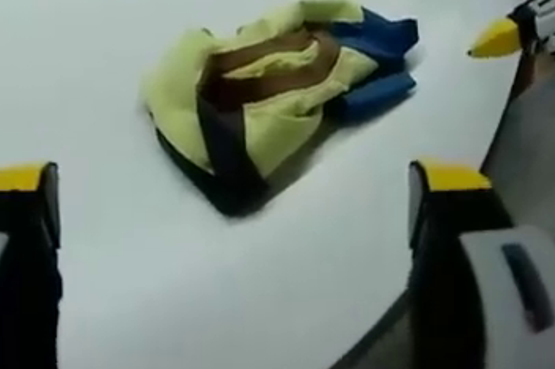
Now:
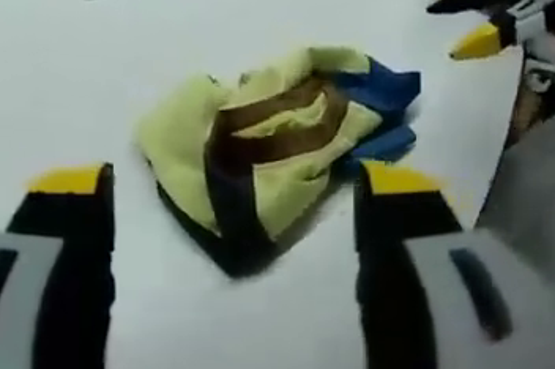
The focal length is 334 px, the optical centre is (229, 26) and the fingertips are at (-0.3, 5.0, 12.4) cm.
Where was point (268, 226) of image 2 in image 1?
[259, 162]
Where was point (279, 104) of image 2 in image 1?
[270, 49]
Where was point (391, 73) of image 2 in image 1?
[386, 21]
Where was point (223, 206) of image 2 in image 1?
[215, 144]
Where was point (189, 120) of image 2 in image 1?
[186, 69]
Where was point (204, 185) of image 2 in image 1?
[197, 126]
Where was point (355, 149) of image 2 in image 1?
[350, 92]
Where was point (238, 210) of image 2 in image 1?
[228, 147]
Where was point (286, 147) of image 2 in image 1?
[274, 86]
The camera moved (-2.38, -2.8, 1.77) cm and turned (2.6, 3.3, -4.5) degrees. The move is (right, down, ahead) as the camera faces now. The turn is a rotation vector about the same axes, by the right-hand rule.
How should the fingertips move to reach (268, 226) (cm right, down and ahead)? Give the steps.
Same point in image 1: (259, 162)
Lens distortion: too large to triangulate
Depth ≈ 18.3 cm
Right of the camera ≈ 2.5 cm
Down from the camera ≈ 12.6 cm
From the fingertips = (right, down, depth) − fingertips = (2.5, 12.6, 18.3) − (-0.3, 5.0, 12.4) = (2.8, 7.6, 5.9) cm
Would the fingertips close on that exact spot? no
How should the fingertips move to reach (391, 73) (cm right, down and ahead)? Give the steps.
Same point in image 1: (386, 21)
Lens distortion: too large to triangulate
Depth ≈ 32.6 cm
Right of the camera ≈ 17.4 cm
Down from the camera ≈ 5.0 cm
From the fingertips = (right, down, depth) − fingertips = (17.4, 5.0, 32.6) − (-0.3, 5.0, 12.4) = (17.7, 0.0, 20.2) cm
Would the fingertips close on that exact spot? no
